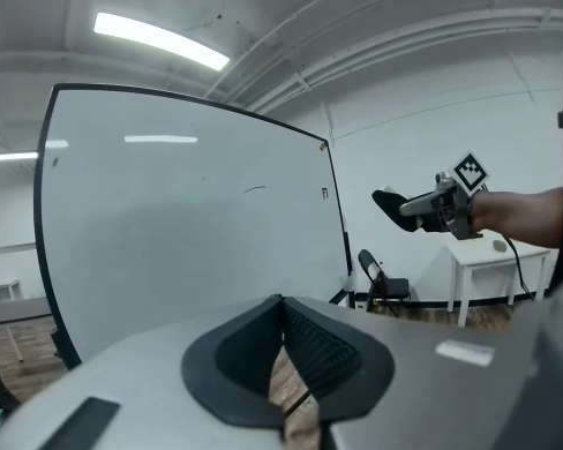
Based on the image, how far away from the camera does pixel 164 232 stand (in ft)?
1.26

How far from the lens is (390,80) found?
1.52 meters

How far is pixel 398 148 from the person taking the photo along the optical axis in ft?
5.35

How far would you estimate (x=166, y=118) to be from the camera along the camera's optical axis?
384 mm

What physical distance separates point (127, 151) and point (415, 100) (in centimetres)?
250.1

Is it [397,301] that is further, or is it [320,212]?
[397,301]

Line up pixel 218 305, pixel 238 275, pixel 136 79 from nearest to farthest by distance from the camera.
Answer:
pixel 218 305 → pixel 238 275 → pixel 136 79

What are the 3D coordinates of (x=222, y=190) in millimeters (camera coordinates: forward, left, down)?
(506, 181, -103)

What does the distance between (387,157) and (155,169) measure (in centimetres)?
212.9

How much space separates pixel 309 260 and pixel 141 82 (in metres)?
3.30

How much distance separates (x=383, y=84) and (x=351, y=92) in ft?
1.41

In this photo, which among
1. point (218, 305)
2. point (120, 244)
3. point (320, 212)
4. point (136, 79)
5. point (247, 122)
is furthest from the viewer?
point (136, 79)

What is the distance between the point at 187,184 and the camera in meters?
0.43

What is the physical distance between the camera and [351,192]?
2042 mm

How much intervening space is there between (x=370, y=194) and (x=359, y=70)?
1.68 meters

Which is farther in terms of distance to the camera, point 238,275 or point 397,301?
point 397,301

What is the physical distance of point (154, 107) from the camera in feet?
1.17

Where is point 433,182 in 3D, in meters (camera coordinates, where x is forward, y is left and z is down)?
(1.460, -1.582, -0.408)

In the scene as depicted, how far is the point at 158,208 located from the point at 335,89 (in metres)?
2.64

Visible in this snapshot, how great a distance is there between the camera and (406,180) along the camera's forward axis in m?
1.63

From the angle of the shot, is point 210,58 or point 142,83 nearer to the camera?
point 210,58

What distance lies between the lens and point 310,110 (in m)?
2.25

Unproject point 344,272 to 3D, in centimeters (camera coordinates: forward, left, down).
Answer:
(100.8, -37.6, 29.0)
